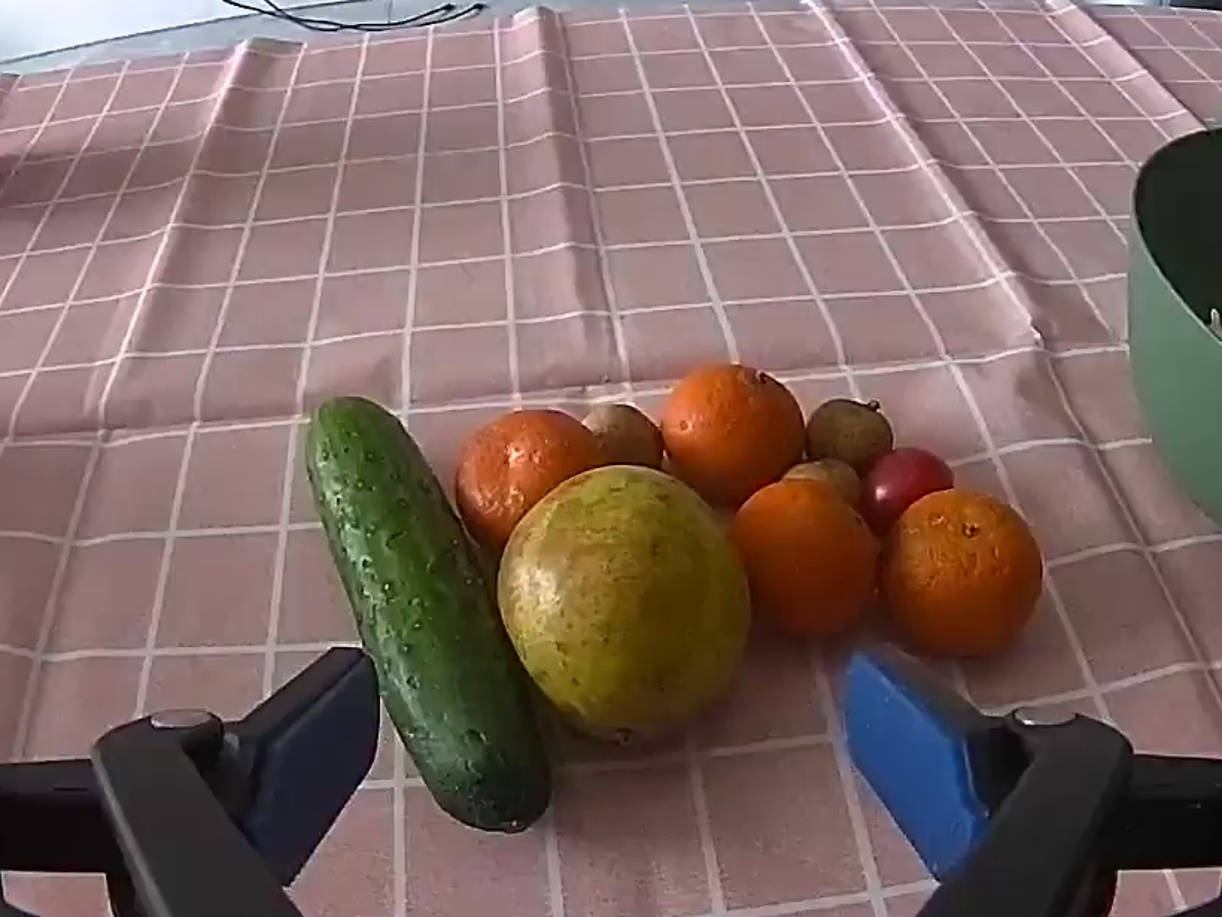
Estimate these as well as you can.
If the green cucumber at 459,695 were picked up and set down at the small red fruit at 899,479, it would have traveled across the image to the right.
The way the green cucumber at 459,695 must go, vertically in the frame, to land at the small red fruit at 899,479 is up.
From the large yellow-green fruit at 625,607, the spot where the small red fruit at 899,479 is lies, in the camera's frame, 8 centimetres to the right, 2 centimetres up and 7 centimetres forward.
